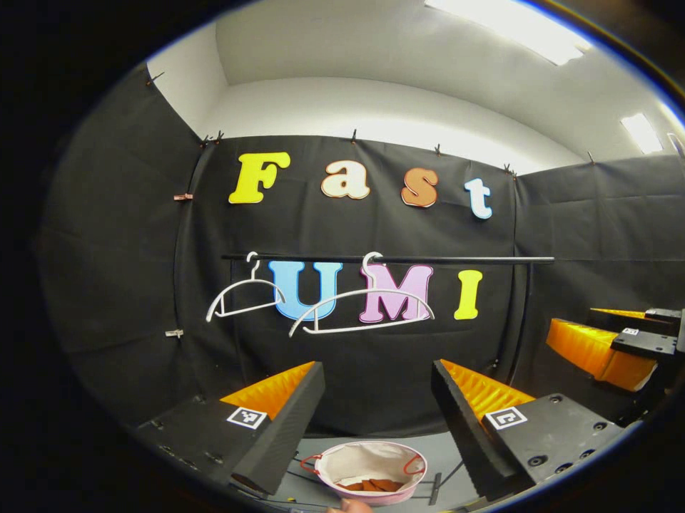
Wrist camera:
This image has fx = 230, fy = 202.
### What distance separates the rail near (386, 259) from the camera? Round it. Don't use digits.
fifty-one centimetres

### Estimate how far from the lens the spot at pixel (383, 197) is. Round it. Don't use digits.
one hundred nine centimetres

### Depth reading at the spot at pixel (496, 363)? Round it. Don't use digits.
one hundred four centimetres

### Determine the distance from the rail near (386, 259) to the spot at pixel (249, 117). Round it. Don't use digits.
one hundred eighty-six centimetres

